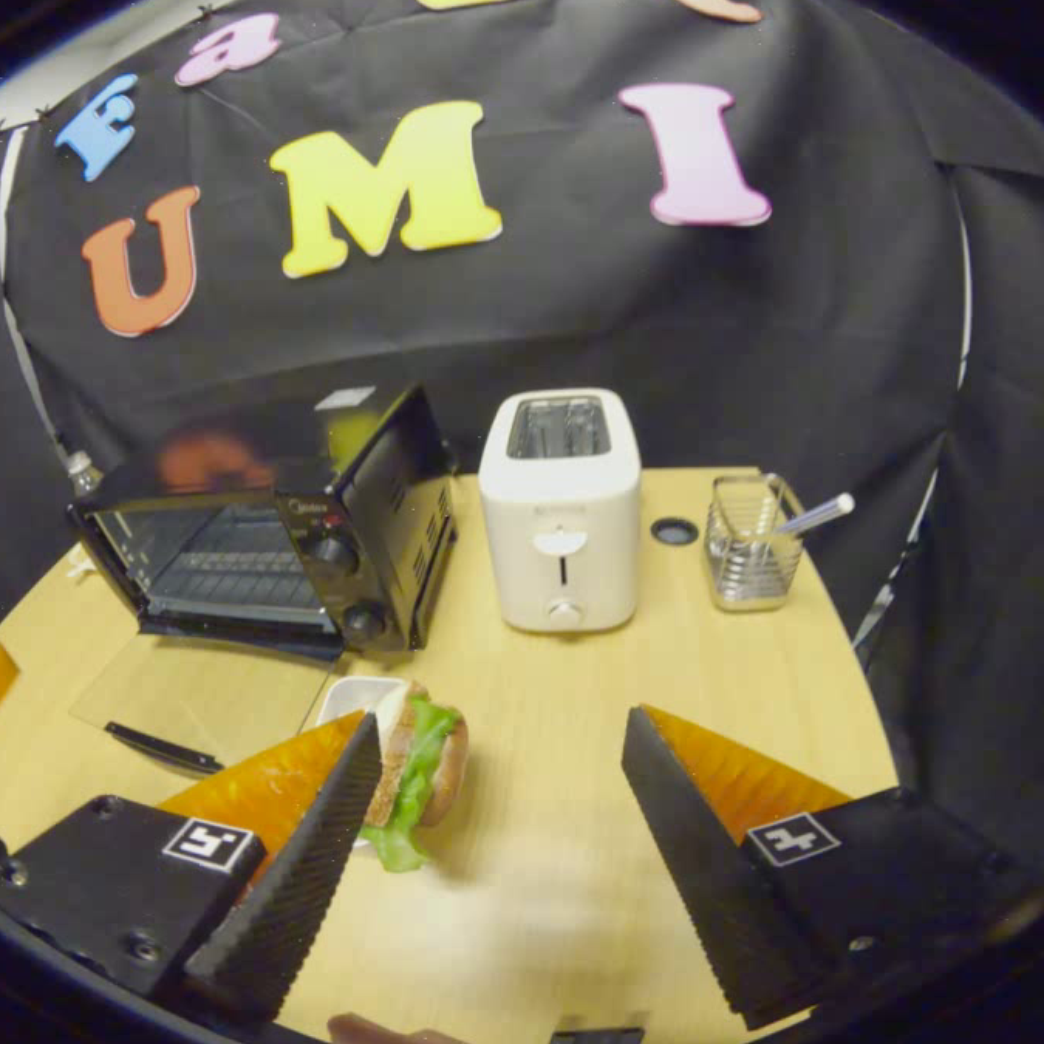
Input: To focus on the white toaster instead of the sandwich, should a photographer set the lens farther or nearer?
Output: farther
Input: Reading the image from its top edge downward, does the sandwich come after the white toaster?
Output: yes
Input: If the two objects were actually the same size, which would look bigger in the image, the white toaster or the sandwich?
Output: the sandwich
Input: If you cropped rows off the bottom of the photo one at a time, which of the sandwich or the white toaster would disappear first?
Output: the sandwich
